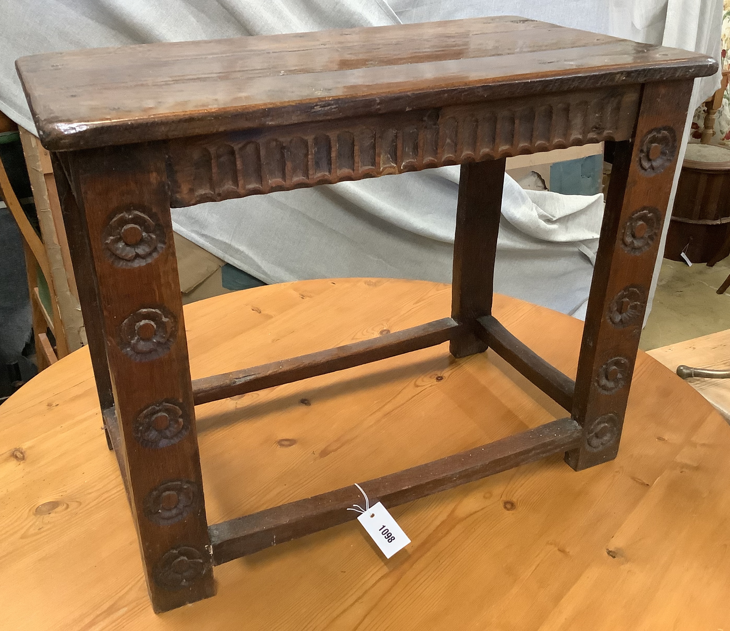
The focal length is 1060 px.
**Question:** Order the white auction tag and the carved rosette @ (133, 236) by distance to the camera: which is closest?
**Answer:** The carved rosette is in front.

**Question:** Find the depth of the gadrooned carved frieze @ (393, 144). I need it in mm.
**Answer:** About 936 mm from the camera.

**Question:** Confirm or deny: the carved rosette @ (133, 236) is wider than 30 mm.
**Answer:** Yes.

**Question:** I'd like to know the width of the white auction tag. I need it in mm.
**Answer:** Around 30 mm, I'd say.

**Question:** What is the true length of the wooden side table @ (324, 139), not its size in pixels (mm)?
**Answer:** 625 mm end to end.

**Question:** Work out how long the gadrooned carved frieze @ (393, 144) is. I need it in mm.
**Answer:** Roughly 413 mm.

